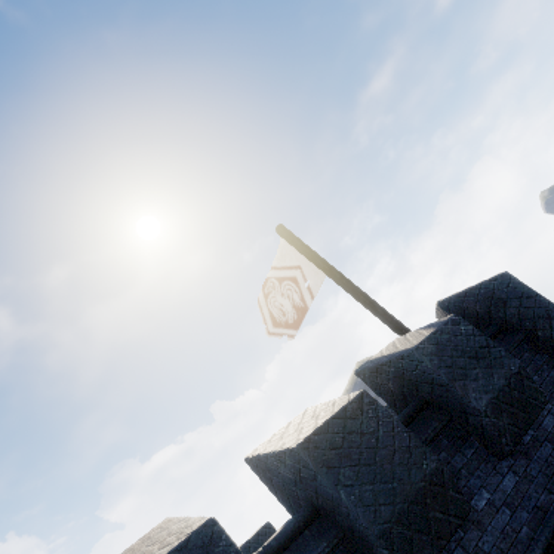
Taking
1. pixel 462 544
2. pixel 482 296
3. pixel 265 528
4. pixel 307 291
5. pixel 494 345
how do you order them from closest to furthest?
pixel 462 544
pixel 494 345
pixel 482 296
pixel 307 291
pixel 265 528

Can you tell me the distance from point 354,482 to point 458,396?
7.42 ft

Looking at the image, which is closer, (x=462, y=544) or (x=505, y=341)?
(x=462, y=544)

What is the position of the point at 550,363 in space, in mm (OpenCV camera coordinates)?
(4565, 1519, 8208)

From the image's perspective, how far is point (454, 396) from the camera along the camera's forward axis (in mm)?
6594

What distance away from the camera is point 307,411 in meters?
6.80

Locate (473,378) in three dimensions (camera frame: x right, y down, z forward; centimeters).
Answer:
(271, 146, 672)

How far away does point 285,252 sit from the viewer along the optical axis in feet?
36.6

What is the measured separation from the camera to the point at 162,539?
15.0ft

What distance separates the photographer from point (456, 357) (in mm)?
6939

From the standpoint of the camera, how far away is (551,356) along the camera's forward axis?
27.3 ft

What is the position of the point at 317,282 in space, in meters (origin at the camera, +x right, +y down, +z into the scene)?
(0.89, 0.19, 10.76)

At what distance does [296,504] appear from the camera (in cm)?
561

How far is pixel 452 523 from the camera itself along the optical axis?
17.3ft

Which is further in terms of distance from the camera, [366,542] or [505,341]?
[505,341]

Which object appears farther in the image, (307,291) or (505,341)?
(307,291)

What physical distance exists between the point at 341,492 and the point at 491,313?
5.21m

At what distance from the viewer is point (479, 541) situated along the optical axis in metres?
5.53

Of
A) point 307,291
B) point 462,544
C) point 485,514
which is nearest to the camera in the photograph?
point 462,544

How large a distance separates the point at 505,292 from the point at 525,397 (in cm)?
244

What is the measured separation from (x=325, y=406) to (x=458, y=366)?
201 centimetres

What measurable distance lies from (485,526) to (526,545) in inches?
20.3

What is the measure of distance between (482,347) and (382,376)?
1.51m
